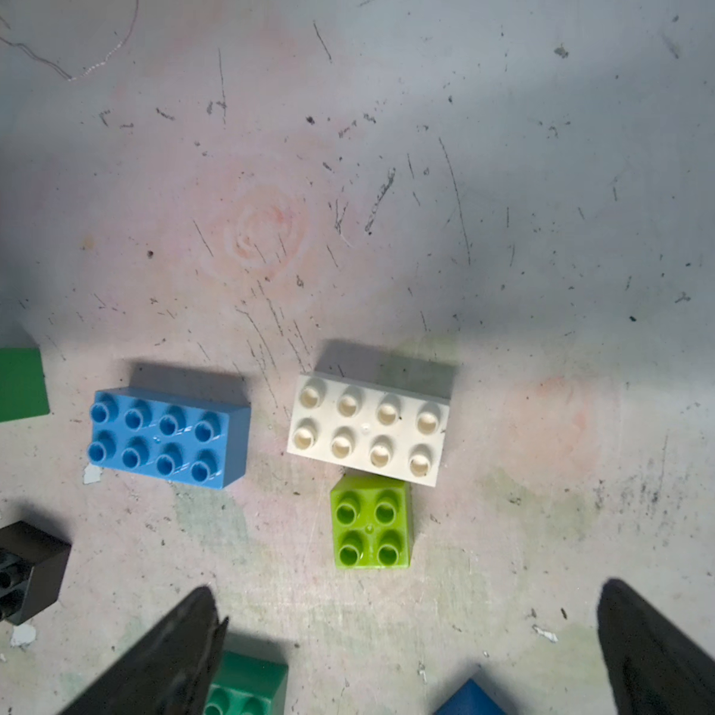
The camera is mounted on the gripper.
Which way should the end effector shift to line up with the lime square brick at (372, 527), left or right?
1) right
2) left
2
Does the ray from the fingers go within 29 mm of the white long brick at (369, 426)?
1) No
2) Yes
2
Tell me the along-axis distance from the gripper's tips to the white long brick at (369, 426).
1) 141 mm
2) 261 mm
3) 77 mm
3
How far forward of the tool tip is the lime square brick at (372, 527), along the tool axis?
1) 16 mm
2) 31 mm
3) 8 mm
4) 61 mm
4
